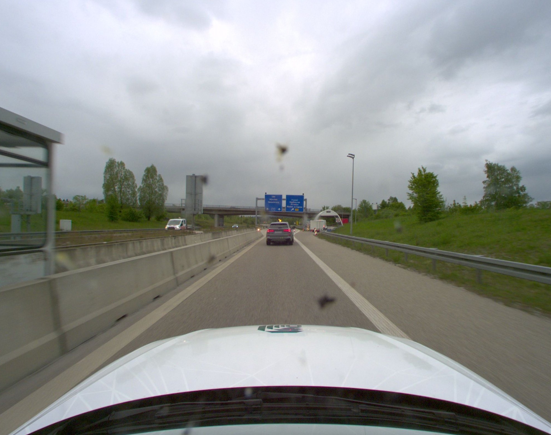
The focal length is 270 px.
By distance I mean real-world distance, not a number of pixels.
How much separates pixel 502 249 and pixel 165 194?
7140 centimetres

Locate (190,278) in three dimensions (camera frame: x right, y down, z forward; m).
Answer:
(-2.44, 1.72, 7.63)

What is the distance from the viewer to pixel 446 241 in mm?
14870

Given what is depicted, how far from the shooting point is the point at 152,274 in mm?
5674

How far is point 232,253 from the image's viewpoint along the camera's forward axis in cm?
1423

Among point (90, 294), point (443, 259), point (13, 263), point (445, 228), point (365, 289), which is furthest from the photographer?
point (445, 228)

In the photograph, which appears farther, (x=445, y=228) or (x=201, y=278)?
(x=445, y=228)

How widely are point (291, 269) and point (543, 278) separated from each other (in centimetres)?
610

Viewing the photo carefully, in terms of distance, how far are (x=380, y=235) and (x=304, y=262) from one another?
61.3 feet

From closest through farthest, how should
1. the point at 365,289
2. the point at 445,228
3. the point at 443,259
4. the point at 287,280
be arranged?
the point at 365,289 → the point at 287,280 → the point at 443,259 → the point at 445,228

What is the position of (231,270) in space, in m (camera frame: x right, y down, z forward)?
(-1.48, 1.78, 9.02)

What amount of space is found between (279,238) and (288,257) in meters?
6.55

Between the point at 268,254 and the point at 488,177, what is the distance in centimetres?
5312

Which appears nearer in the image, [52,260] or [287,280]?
[52,260]

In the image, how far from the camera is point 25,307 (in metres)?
2.81

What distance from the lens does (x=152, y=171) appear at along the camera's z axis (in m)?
69.1

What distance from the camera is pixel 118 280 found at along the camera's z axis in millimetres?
4463

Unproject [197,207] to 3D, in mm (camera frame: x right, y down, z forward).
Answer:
(-6625, -857, 22849)

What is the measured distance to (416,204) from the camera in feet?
90.4

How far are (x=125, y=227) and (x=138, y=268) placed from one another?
4838 cm

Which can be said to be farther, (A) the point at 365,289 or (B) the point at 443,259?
(B) the point at 443,259

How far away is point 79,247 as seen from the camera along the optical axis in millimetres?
9003

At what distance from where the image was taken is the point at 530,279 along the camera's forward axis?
501 centimetres
